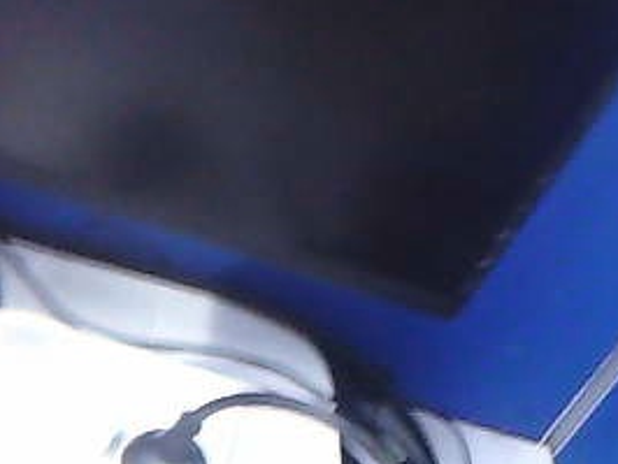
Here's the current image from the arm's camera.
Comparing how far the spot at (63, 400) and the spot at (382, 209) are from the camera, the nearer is the spot at (382, 209).
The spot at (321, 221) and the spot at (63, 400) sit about seventeen centimetres from each other.
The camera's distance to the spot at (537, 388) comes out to seventy-four centimetres.
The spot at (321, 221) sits forty-five centimetres from the camera.
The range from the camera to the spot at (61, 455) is forty-nine centimetres.
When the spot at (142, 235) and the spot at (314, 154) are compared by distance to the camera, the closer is the spot at (314, 154).
